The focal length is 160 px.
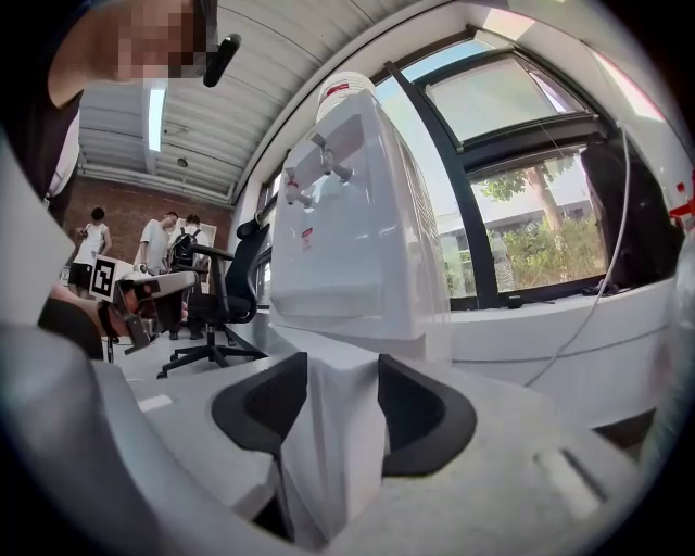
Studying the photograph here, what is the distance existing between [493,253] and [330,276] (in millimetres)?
626

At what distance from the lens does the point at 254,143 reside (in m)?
1.98

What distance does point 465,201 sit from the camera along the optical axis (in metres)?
0.55

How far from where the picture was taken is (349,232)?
0.24m

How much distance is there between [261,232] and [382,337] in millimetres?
1220

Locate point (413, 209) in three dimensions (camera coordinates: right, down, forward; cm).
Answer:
(8.9, -8.6, 20.0)

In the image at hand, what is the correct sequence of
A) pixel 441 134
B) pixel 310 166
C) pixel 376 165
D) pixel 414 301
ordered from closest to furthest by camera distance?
pixel 414 301 → pixel 376 165 → pixel 310 166 → pixel 441 134

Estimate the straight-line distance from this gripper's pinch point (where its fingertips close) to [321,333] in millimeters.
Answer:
118

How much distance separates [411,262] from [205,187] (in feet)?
13.77

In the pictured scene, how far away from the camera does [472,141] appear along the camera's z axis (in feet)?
1.65

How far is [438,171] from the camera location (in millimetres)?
667

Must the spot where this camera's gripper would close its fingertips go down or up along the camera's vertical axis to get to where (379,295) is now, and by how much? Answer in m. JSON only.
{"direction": "up", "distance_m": 0.030}

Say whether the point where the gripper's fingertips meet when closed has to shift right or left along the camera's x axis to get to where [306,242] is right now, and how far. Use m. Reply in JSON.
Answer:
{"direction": "left", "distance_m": 0.068}

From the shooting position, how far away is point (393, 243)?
16.2 cm

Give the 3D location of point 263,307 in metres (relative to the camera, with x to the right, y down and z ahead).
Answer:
(-0.987, 0.410, 1.827)

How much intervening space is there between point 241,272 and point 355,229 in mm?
1060

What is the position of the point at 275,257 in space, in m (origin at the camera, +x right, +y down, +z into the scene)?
(-0.159, -0.036, 0.353)

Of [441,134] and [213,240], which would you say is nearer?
[441,134]

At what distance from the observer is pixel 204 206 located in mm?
2515

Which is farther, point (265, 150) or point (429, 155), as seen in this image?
point (265, 150)

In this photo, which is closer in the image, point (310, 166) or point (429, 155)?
point (310, 166)

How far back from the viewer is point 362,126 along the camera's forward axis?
0.21 metres

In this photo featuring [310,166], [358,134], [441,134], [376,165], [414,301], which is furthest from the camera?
[441,134]

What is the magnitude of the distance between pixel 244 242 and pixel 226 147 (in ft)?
7.21

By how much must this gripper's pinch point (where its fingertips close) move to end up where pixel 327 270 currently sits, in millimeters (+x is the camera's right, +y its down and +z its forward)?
(-22, -57, 147)

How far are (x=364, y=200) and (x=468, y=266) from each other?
58.5 cm

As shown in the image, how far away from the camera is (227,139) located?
1.77 meters
